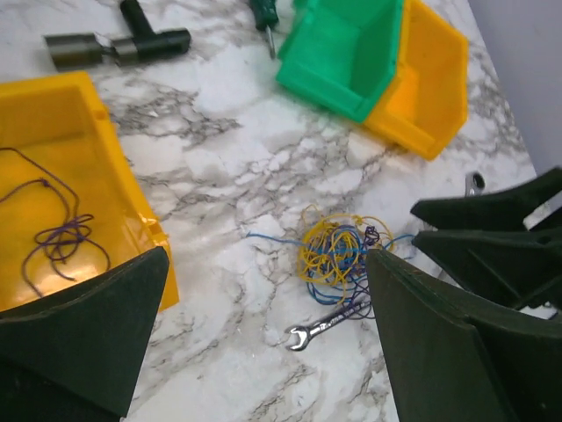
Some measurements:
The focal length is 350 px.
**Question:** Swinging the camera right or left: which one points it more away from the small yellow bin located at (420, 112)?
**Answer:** left

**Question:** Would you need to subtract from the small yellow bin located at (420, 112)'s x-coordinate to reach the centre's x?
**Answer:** yes

